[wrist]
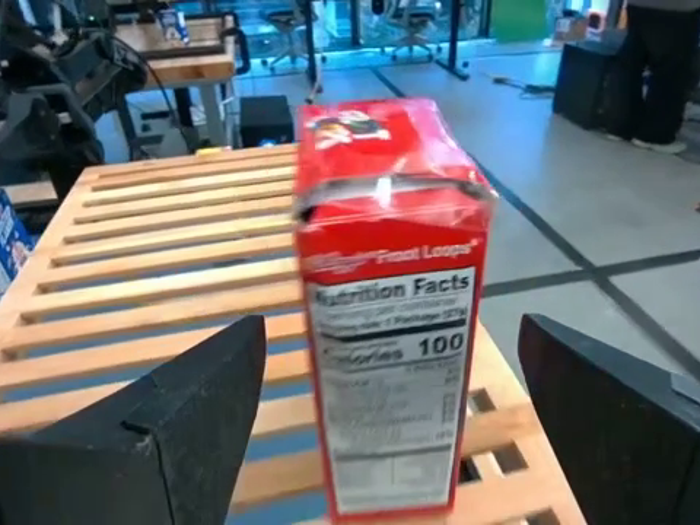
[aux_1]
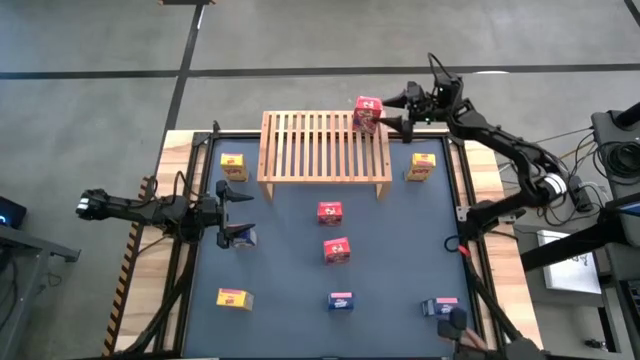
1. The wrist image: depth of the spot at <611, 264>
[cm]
Roughly 202 cm.
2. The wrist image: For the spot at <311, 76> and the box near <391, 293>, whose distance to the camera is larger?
Looks like the spot at <311, 76>.
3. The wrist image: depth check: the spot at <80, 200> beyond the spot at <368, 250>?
yes
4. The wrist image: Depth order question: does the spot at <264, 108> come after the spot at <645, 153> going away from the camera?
no
